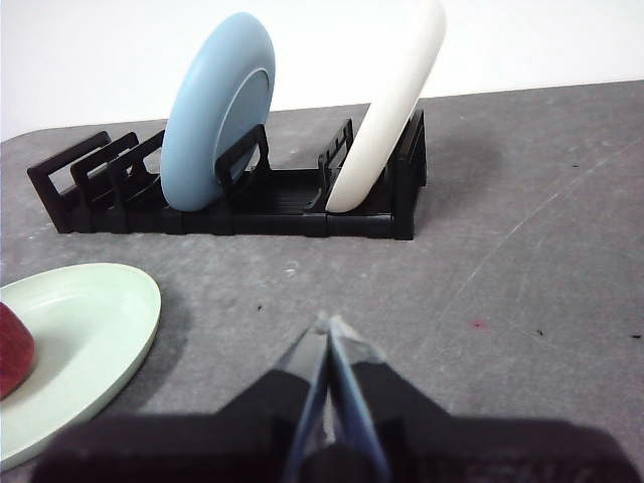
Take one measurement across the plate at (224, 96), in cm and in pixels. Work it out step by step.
Real size ≈ 17.9 cm
Edges: (172, 205), (262, 25)
Size in the image = √((262 - 172)² + (205 - 25)²) = 201 px
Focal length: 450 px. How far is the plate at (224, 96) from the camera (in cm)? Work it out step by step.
Distance from the camera = focal length · real size / size in the image = 450 · 17.9 / 201 = 40.1 cm
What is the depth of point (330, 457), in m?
0.105
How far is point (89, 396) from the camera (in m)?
0.291
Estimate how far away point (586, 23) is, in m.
0.622
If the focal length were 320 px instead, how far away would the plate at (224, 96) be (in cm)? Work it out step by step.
Distance from the camera = focal length · real size / size in the image = 320 · 17.9 / 201 = 28.5 cm
